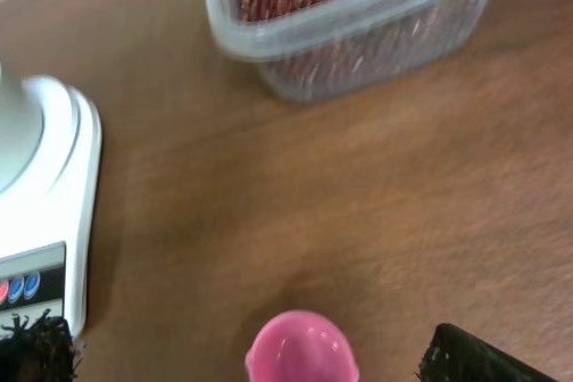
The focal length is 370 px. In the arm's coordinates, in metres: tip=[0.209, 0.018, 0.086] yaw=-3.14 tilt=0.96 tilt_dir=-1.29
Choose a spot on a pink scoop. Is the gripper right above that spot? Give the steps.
Pink scoop: pixel (300, 363)
Spot straight below the gripper: (323, 363)
Error right in the picture ≈ -0.011 m
Error up in the picture ≈ 0.001 m
Picture right, in the arm's axes = (cos(yaw), sin(yaw)) = (cos(-3.14), sin(-3.14)) = (-1.000, -0.002)
Picture up, in the arm's axes = (-sin(yaw), cos(yaw)) = (0.002, -1.000)
Move = error right × picture right + error up × picture up = -0.011 × (-1.000, -0.002) + 0.001 × (0.002, -1.000) = (0.011, -0.001) m
Goal = tip + move = (0.209, 0.018) + (0.011, -0.001) = (0.220, 0.017) m
Length of the move = √(0.011² + (-0.001)²) = 0.011 m
Lined up (within 0.02 m)? 0.011 < 0.02, so yes
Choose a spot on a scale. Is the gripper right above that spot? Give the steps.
Scale: pixel (2, 268)
Spot straight below the gripper: (323, 363)
Error right in the picture ≈ -0.216 m
Error up in the picture ≈ 0.062 m
Picture right, in the arm's axes = (cos(yaw), sin(yaw)) = (cos(-3.14), sin(-3.14)) = (-1.000, -0.002)
Picture up, in the arm's axes = (-sin(yaw), cos(yaw)) = (0.002, -1.000)
Move = error right × picture right + error up × picture up = -0.216 × (-1.000, -0.002) + 0.062 × (0.002, -1.000) = (0.216, -0.062) m
Goal = tip + move = (0.209, 0.018) + (0.216, -0.062) = (0.425, -0.044) m
Length of the move = √(0.216² + (-0.062)²) = 0.225 m
Lined up (within 0.02 m)? 0.225 ≥ 0.02, so no
